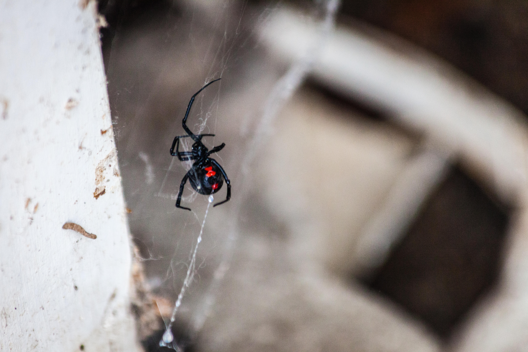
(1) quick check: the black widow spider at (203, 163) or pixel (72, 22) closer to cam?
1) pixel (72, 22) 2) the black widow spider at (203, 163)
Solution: 1
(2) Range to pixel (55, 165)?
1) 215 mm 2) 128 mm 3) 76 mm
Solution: 3
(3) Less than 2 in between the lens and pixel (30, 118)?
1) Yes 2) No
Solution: 2
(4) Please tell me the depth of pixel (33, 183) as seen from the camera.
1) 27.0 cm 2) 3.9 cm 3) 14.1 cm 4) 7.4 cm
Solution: 4
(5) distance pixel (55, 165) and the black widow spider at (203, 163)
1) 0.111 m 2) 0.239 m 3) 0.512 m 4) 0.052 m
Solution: 4
